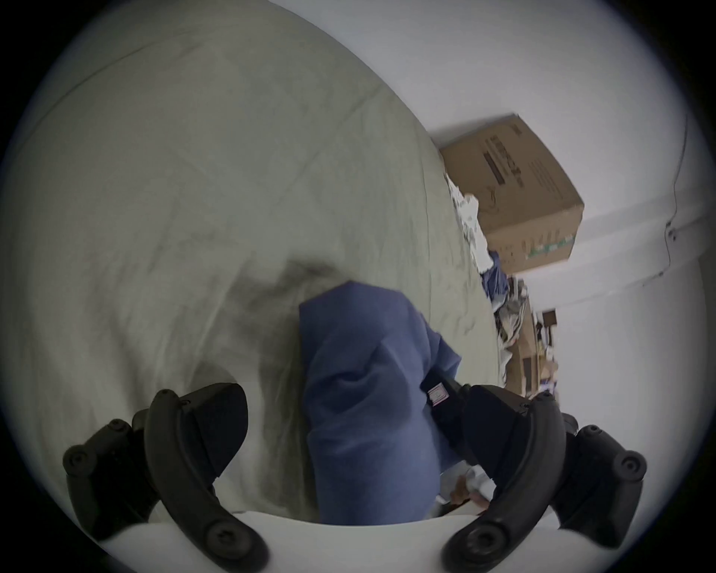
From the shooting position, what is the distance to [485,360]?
1.658ft

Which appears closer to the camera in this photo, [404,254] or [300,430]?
[300,430]

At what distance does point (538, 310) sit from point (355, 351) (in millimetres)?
3234

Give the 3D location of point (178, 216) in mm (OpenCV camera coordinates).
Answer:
(-96, -38, 82)

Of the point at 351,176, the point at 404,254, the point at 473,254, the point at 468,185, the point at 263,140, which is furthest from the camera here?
the point at 468,185

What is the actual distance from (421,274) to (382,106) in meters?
0.44

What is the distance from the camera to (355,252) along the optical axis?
18.5 cm

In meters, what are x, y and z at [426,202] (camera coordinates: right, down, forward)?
(0.137, -0.169, 0.387)

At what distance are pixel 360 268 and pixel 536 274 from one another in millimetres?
3102

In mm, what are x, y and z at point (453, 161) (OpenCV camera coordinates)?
(469, -617, 855)

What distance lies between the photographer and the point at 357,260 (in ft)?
0.60

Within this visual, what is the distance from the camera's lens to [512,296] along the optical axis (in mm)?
1015

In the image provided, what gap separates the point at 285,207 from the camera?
0.14 meters

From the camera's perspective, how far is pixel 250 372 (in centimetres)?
9.6

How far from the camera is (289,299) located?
0.413 feet

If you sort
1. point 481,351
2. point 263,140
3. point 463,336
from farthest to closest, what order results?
1. point 481,351
2. point 463,336
3. point 263,140

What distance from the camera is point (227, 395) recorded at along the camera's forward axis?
67 mm

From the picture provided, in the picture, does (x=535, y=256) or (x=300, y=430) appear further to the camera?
(x=535, y=256)

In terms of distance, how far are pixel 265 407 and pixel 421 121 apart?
1.17 metres

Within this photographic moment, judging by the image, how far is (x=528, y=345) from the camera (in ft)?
4.23

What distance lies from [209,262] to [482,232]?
83.8 centimetres

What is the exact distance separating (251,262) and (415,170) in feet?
1.38

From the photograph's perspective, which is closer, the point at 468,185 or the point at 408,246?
the point at 408,246
